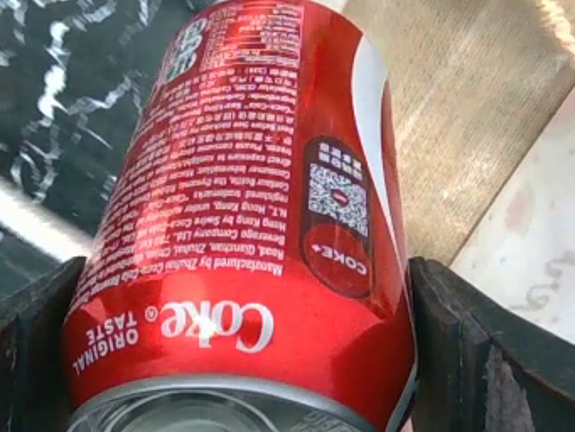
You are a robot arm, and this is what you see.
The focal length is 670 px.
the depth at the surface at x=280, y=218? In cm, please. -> 11.4 centimetres or so.
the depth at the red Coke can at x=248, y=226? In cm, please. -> 11.2 centimetres or so.
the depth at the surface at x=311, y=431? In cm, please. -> 10.9 centimetres or so.
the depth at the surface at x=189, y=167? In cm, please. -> 12.4 centimetres or so.
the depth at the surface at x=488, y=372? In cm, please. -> 9.7 centimetres or so.
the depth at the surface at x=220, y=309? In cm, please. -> 10.2 centimetres or so.
